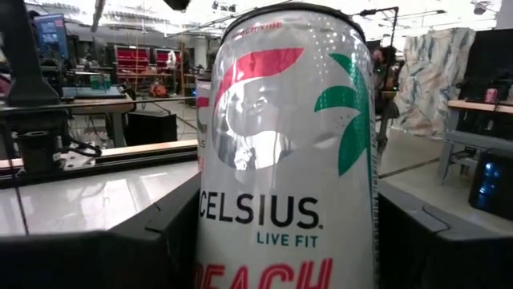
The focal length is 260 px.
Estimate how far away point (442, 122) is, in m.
3.559
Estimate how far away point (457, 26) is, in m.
3.356
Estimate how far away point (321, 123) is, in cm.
6.8
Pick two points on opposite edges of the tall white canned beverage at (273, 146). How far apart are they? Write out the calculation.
Physical span: about 4.9 cm
Opposite edges: (206, 146), (373, 146)
Span in the image = 373 - 206 = 167 px
